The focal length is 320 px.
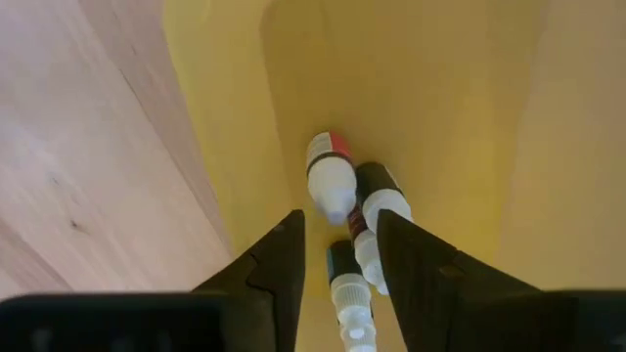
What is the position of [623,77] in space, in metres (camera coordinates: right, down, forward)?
(0.129, -0.041, 0.130)

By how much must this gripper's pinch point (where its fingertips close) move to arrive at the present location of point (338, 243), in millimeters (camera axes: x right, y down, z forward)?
(3, 16, 55)

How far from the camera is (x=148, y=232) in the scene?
15.9cm

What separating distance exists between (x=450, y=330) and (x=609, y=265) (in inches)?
7.51

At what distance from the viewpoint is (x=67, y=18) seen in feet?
0.37

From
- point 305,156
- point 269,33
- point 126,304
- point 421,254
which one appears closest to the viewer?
point 126,304

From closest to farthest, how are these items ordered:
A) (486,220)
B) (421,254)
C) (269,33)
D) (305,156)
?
(421,254) → (269,33) → (305,156) → (486,220)

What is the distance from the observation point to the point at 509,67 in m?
0.13

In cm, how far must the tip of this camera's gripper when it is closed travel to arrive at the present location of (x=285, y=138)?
5.1

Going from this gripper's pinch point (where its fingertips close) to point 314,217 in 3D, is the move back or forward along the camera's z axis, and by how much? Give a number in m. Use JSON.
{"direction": "forward", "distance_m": 0.049}

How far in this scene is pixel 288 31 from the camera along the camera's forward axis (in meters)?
0.12

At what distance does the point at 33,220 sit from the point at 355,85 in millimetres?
167

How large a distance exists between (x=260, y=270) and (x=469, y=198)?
128 mm

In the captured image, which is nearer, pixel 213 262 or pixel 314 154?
pixel 314 154

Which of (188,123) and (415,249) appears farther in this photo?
(188,123)

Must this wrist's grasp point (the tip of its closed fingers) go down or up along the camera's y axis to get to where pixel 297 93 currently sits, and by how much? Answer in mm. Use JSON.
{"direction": "up", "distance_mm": 52}

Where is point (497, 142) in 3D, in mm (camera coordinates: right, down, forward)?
(83, -16, 142)

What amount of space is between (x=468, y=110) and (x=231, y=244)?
5.12 inches

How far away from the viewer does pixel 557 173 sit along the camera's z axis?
0.15 m

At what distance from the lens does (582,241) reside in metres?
0.17

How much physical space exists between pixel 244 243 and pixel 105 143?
0.259 ft

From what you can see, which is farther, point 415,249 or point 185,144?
point 185,144

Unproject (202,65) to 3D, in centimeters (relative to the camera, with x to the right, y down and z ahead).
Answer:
(-4.3, -4.3, 12.2)

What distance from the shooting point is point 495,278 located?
0.06 meters

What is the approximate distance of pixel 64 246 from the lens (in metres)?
0.16

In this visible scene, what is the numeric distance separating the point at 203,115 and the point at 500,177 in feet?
0.46

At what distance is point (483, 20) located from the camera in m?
0.12
